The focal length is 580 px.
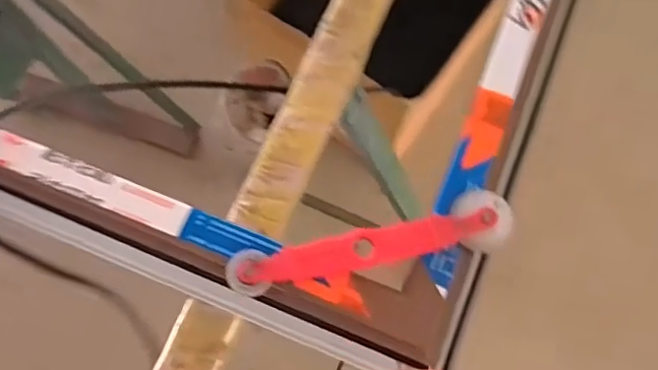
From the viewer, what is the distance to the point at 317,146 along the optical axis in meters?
0.52

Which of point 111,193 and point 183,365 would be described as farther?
point 183,365

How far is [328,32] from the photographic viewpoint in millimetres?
550

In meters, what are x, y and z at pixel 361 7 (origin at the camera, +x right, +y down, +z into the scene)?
(0.032, -0.172, 0.555)

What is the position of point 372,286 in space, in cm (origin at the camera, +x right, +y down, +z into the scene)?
(3.1, 7.3, 41.4)

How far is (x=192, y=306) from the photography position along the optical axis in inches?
19.30

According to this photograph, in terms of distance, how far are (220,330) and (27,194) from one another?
0.631 feet

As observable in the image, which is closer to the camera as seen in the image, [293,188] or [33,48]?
[293,188]

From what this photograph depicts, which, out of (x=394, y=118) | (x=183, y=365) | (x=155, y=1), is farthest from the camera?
(x=155, y=1)

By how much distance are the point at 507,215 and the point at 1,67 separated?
94.1cm

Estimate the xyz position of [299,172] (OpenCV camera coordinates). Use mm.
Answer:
(-26, -11, 515)

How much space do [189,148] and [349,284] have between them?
39.79 inches

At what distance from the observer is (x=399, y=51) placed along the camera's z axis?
1.30 m

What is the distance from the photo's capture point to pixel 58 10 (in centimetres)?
98.6

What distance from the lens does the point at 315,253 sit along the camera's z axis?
1.325ft

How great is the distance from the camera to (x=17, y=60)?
100.9cm

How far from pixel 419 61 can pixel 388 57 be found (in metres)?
0.07

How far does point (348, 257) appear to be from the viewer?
403 millimetres

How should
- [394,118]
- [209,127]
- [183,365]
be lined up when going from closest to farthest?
[183,365]
[394,118]
[209,127]

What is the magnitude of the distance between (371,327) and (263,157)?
18.7cm

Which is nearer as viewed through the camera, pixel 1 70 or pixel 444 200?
pixel 444 200

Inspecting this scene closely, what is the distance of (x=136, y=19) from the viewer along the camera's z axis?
4.984 feet

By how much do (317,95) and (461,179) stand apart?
0.536 feet
